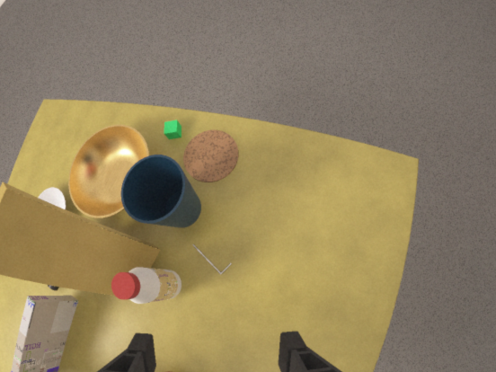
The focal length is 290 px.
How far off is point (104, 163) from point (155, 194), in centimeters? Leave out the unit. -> 14.3
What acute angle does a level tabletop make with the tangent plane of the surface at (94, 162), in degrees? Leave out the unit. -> 47
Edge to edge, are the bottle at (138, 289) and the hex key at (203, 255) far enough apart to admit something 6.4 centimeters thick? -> No
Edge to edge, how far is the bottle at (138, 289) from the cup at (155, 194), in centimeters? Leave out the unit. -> 5.3
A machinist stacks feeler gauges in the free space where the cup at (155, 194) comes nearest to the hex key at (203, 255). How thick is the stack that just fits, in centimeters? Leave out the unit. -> 2.7
